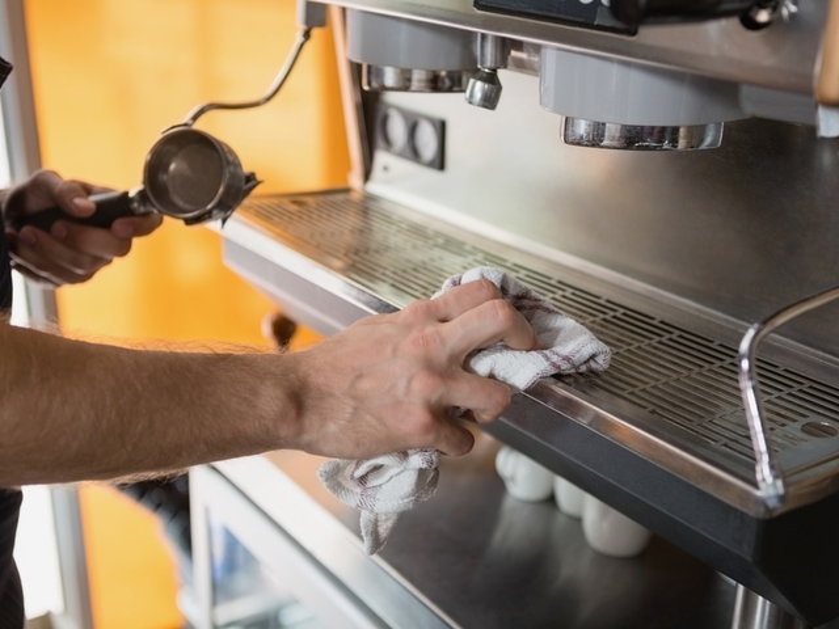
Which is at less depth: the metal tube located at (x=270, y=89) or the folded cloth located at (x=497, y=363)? folded cloth
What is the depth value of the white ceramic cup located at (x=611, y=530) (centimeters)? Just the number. 139
